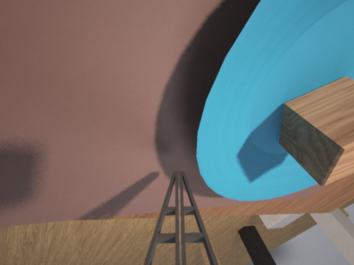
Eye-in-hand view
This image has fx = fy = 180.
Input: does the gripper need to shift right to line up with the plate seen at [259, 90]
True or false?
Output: true
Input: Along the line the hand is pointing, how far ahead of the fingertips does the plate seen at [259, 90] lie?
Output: 2.0 centimeters
